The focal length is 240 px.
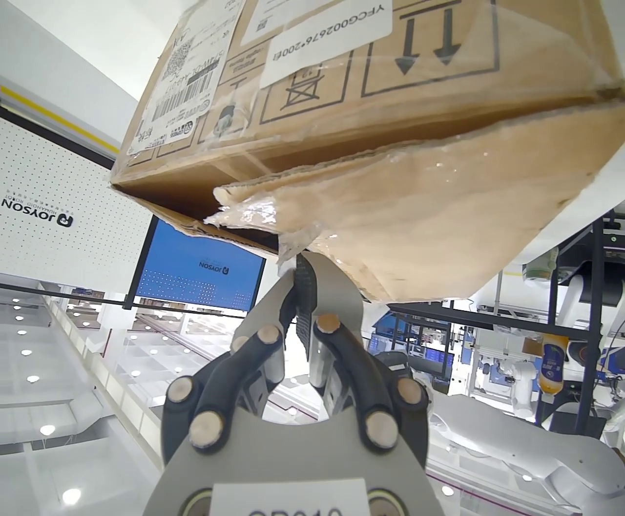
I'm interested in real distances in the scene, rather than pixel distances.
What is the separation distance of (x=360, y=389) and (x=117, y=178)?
163 mm

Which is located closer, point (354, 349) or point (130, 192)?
point (354, 349)

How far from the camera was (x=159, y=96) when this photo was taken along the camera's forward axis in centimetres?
13.5

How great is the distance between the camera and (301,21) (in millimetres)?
79

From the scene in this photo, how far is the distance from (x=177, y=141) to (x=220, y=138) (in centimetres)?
3.4

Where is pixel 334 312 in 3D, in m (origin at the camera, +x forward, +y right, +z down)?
(0.098, 0.012, 0.021)

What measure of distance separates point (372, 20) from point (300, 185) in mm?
54

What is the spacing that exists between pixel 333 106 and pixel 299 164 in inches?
0.90

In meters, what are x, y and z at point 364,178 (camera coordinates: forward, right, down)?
(0.071, 0.018, -0.026)

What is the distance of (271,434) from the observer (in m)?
0.056

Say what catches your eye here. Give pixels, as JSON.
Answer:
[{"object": "box", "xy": [415, 161]}]

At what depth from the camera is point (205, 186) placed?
11.7 cm

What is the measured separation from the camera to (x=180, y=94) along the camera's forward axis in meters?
0.120

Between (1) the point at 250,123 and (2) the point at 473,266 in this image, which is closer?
(1) the point at 250,123

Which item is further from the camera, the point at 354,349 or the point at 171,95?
the point at 171,95

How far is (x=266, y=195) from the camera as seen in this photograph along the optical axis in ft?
0.281

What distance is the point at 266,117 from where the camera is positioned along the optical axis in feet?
0.251

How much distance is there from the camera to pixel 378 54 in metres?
0.060
